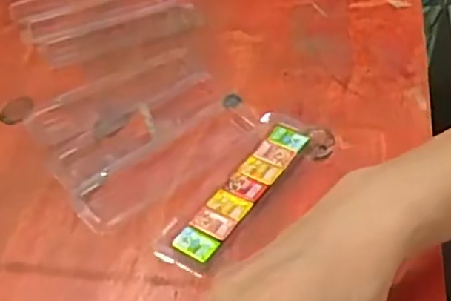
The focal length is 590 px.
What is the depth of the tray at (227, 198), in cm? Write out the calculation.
Endpoints: (291, 124), (173, 264)
Real size ≈ 11.7 cm
Apparent size = √((291 - 173)² + (264 - 124)²) = 183 px
Depth = focal length · real size / apparent size = 590 · 11.7 / 183 = 37.7 cm
